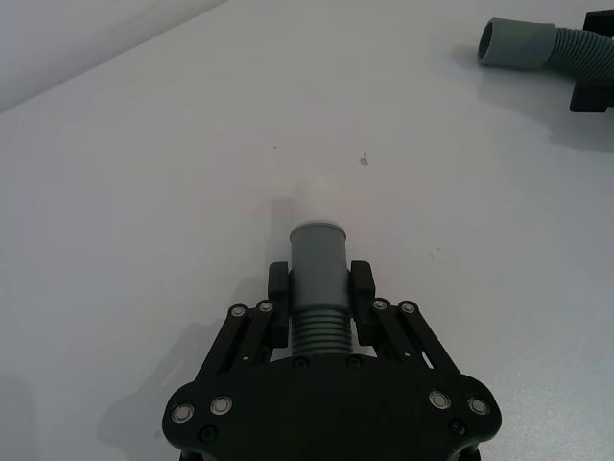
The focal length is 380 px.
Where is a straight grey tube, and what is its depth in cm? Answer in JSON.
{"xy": [320, 298], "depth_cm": 15.1}
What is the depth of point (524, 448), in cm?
14.7
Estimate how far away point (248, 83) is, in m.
0.256
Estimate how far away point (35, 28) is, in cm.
23.8
